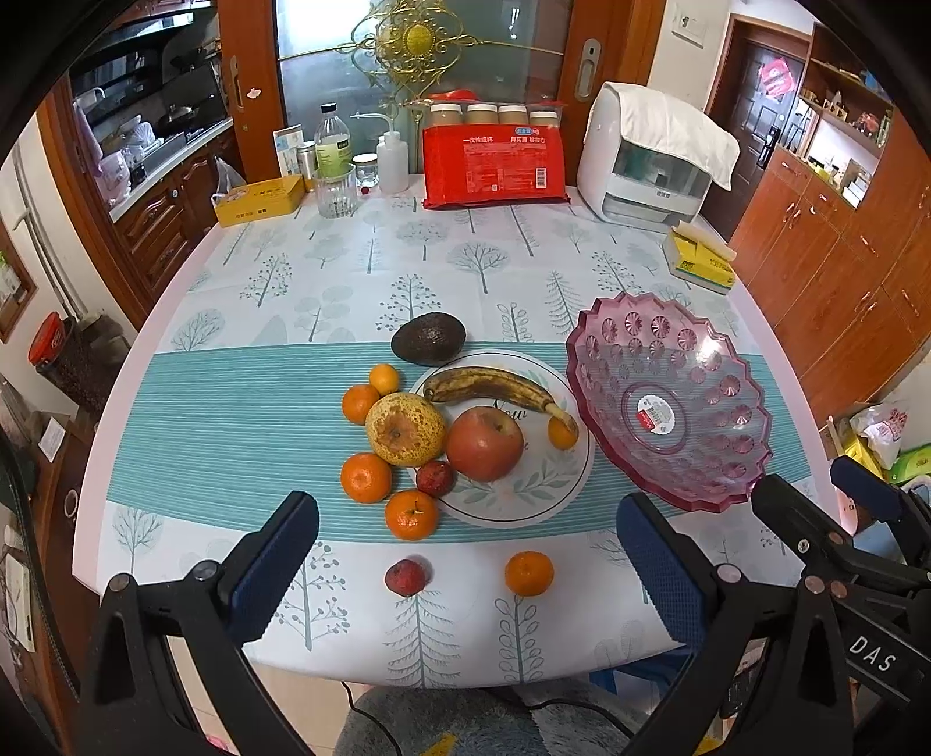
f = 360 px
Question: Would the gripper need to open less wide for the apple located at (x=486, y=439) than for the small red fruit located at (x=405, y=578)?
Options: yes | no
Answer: no

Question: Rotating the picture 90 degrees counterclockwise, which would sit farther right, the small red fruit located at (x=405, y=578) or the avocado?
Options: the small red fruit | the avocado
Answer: the small red fruit

